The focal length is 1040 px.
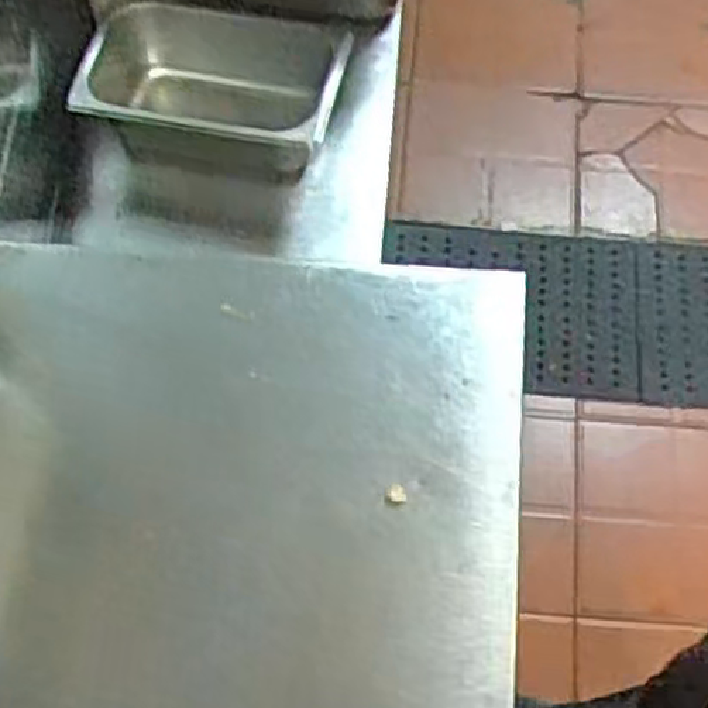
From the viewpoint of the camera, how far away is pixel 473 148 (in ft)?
5.655

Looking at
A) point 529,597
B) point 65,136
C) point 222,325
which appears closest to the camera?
point 222,325

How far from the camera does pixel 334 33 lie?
1.064 metres

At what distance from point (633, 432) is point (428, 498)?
35.36 inches

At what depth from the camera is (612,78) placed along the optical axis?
6.225 feet

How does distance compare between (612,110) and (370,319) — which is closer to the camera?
(370,319)

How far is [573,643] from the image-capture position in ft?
4.478

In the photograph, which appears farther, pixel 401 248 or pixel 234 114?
pixel 401 248

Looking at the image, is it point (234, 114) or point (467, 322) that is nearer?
point (467, 322)

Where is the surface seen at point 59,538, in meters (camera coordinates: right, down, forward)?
(-0.194, 0.122, 0.693)

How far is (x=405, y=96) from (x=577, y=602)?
2.736 feet

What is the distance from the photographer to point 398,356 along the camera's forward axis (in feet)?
2.394

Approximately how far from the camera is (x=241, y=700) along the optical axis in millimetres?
629

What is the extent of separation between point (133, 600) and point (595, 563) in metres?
0.913

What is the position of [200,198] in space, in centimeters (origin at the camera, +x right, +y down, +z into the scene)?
(-16.1, -16.4, 110.5)

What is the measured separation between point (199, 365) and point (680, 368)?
3.568ft

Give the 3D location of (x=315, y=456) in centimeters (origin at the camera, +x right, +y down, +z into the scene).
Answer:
(-2.7, 7.1, 71.8)

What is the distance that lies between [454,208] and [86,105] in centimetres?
79.4

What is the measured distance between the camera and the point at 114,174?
3.549 feet

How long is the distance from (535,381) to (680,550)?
13.68 inches

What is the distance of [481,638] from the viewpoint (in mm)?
630

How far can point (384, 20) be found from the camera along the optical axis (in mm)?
1180

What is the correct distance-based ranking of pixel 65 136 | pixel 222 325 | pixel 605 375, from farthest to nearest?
pixel 605 375 → pixel 65 136 → pixel 222 325
